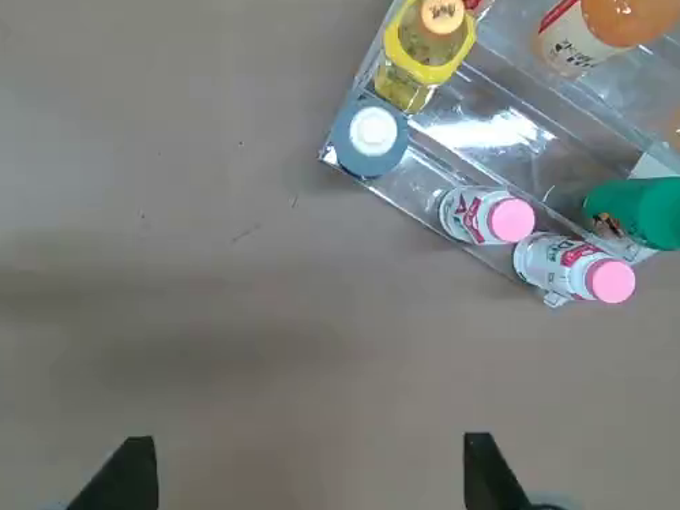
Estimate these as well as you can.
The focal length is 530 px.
Can you tell how far the point at (323, 405) is from the camera?
Answer:
692 mm
Please report the distance between the lens and the point at (177, 161).
Answer:
656 mm
How much more depth does the point at (523, 357) have than the point at (478, 111)?
Answer:
121 mm
If I drew a straight line from the point at (278, 142) to the point at (323, 405), how long would it be?
Answer:
343 mm
For the log: distance between the point at (72, 325) and the point at (478, 111)?
Answer:
565 mm
Quick check: how far is the point at (7, 48) from the point at (177, 161)?
Answer:
246 mm
